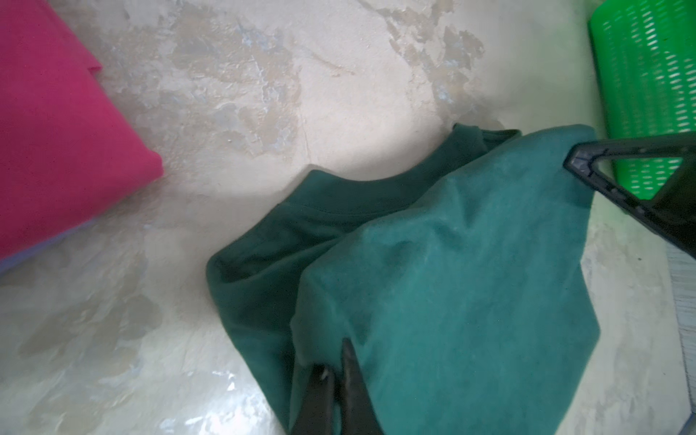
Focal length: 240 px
(1) From the camera, how far is the spot at pixel (315,75), in centimeters?
Solution: 17.0 cm
(2) Which is closer to the camera if you compare the spot at pixel (323,120) and the spot at pixel (578,297)?
Solution: the spot at pixel (323,120)
(3) I'd like to know the distance between the spot at pixel (207,190) and the spot at pixel (130,392). Answer in centimeters.
Solution: 9.7 cm
(4) Tell me the distance between the camera and the spot at pixel (387,87). Answer in centimeters.
Solution: 19.6 cm
(5) Would you say the spot at pixel (271,418) is behind the spot at pixel (130,392), depth-wise, from the camera's view?
Solution: yes
(6) Compute the depth of the spot at pixel (207,190) in camera coordinates. Answer in centimeters.
Solution: 13.6 cm
